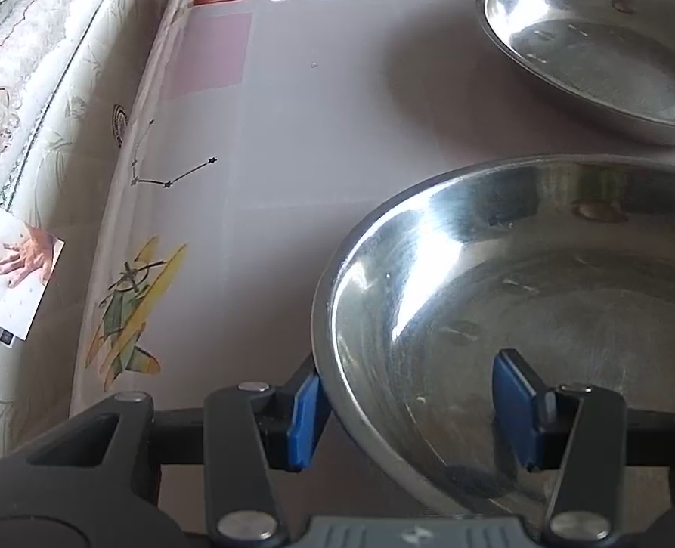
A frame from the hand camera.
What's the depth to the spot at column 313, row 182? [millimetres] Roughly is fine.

Roughly 265 mm

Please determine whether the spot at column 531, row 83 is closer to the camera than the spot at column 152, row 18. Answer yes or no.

Yes

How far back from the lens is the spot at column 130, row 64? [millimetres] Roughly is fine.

Roughly 548 mm

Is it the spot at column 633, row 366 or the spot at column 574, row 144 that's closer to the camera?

The spot at column 633, row 366

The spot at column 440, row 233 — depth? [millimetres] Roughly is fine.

Roughly 189 mm

